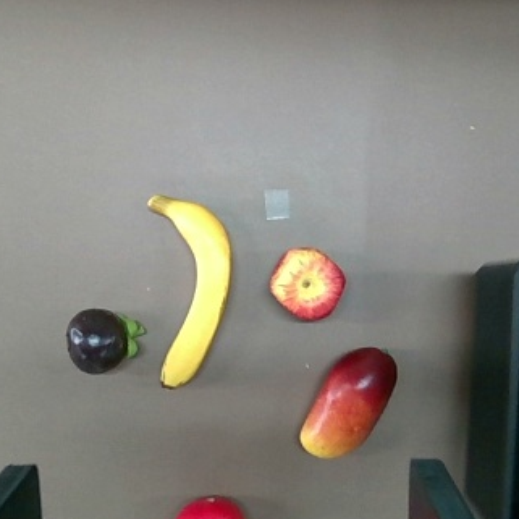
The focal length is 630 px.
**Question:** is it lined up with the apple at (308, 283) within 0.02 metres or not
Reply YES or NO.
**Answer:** NO

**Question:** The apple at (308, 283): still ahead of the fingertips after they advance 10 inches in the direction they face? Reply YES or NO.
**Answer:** YES

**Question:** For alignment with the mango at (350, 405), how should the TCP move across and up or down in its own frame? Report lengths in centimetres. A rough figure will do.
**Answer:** Move 9 centimetres right and 13 centimetres down.

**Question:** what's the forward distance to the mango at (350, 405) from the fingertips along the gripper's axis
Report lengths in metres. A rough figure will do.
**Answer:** The mango at (350, 405) is 0.42 metres ahead.

